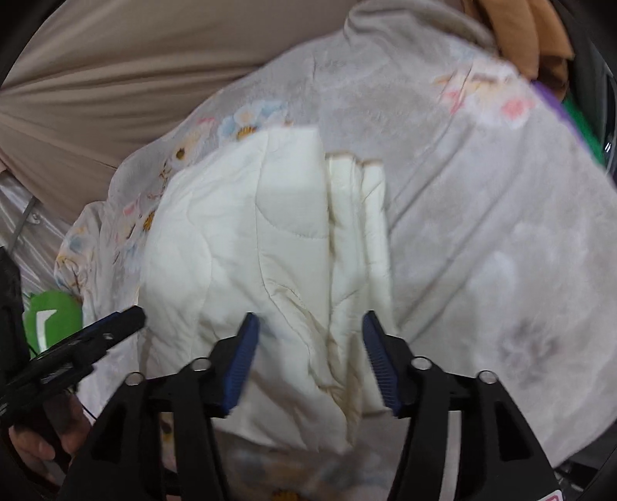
Prompt: From the camera, how far is the garment at (269, 246)? Don't guess: give "not visible" if it isn't shown.
Response: 14.1 centimeters

